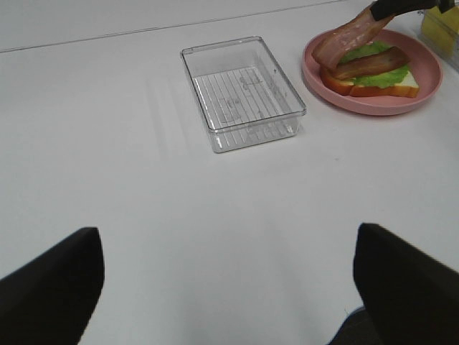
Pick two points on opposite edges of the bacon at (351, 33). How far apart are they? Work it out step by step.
Real span: about 4.0 cm
Edges: (344, 24), (361, 45)
Apparent span = sqrt((361 - 344)^2 + (45 - 24)^2) = 27 px
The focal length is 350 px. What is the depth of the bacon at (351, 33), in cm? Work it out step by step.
Depth = focal length * real span / apparent span = 350 * 4.0 / 27 = 51.9 cm
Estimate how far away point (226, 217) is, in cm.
41.0
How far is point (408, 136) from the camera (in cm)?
49.2
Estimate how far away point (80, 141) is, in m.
0.49
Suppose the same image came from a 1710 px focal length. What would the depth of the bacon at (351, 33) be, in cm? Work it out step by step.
Depth = focal length * real span / apparent span = 1710 * 4.0 / 27 = 253.3 cm
